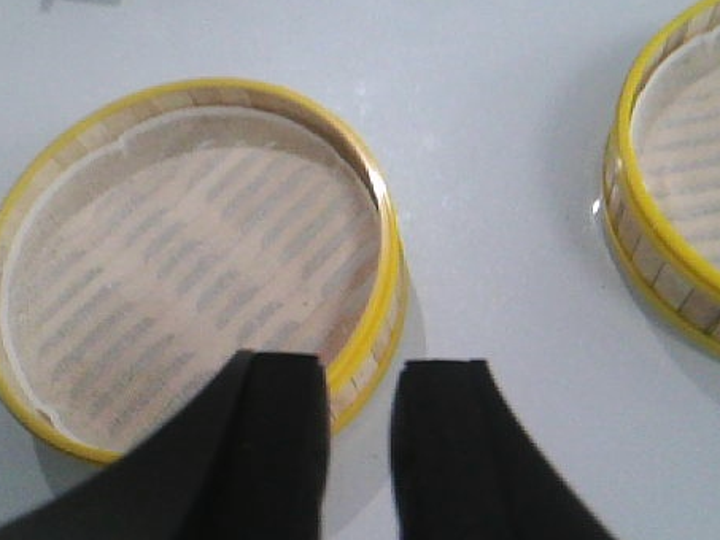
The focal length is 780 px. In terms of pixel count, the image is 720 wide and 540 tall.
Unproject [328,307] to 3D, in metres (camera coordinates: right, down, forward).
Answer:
(-0.017, 0.020, 0.418)

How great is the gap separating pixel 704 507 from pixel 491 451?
33.3cm

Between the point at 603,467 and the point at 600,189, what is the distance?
0.155 metres

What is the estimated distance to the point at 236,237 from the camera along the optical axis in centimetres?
44.4

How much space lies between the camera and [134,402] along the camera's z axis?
41.4 cm

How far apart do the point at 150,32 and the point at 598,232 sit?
33.7 centimetres

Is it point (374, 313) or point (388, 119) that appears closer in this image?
point (374, 313)

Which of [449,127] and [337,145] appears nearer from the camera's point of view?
[337,145]

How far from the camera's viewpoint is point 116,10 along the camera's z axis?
559mm

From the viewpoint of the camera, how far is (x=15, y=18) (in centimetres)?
56.9

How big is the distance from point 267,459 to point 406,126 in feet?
1.347

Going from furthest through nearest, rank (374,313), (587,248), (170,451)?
(587,248)
(374,313)
(170,451)

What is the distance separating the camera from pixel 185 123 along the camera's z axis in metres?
0.465

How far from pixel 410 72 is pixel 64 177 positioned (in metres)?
0.223

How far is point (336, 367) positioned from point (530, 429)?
10.9 centimetres

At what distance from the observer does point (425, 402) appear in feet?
0.337

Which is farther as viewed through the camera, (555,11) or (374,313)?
(555,11)

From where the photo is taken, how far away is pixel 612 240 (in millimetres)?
423

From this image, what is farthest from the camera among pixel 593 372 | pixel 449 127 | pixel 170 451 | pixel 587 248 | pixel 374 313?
pixel 449 127

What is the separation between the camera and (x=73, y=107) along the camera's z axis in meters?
0.529

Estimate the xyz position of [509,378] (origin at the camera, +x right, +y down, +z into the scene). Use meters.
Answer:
(0.079, 0.057, 0.414)

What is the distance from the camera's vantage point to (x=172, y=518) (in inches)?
2.96

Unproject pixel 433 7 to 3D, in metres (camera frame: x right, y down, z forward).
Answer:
(0.050, -0.178, 0.520)
